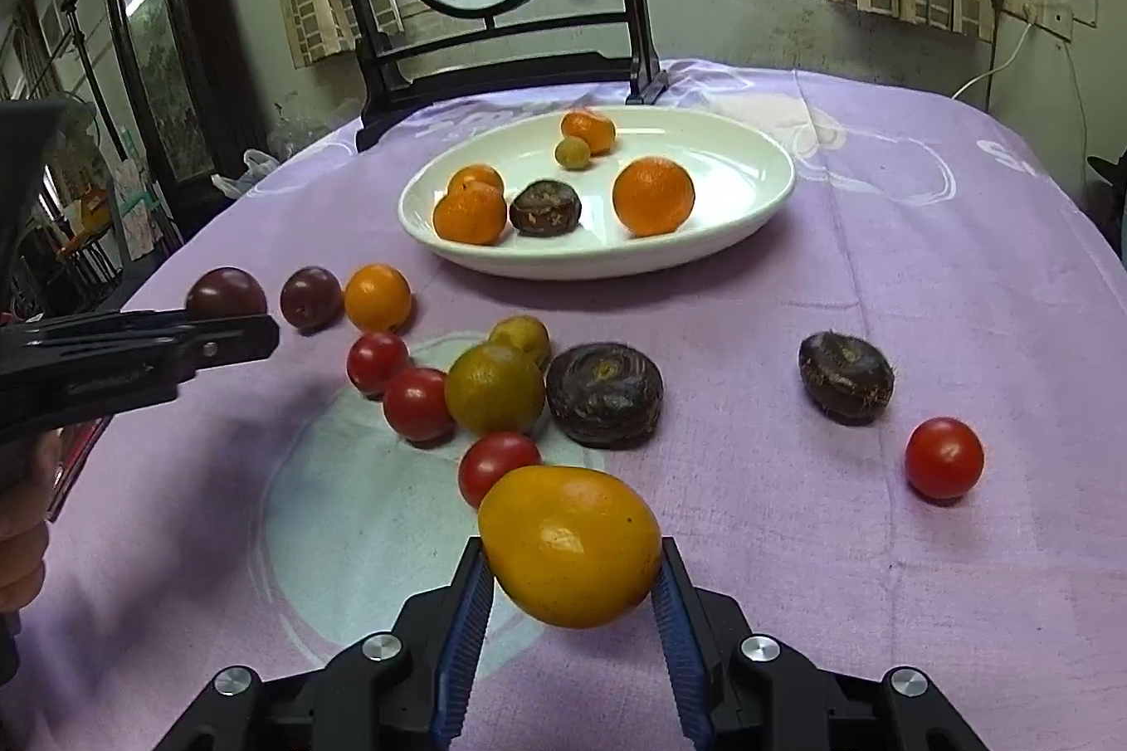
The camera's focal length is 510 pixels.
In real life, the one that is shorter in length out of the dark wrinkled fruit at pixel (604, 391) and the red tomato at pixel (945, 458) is the red tomato.
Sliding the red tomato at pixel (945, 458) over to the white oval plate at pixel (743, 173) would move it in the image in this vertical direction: up.
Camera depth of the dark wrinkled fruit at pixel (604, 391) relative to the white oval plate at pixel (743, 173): closer.
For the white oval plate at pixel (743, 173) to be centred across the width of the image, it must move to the left.
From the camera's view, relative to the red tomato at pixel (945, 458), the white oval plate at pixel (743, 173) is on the left.
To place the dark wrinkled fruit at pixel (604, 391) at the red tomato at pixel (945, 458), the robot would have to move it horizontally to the right in the image.
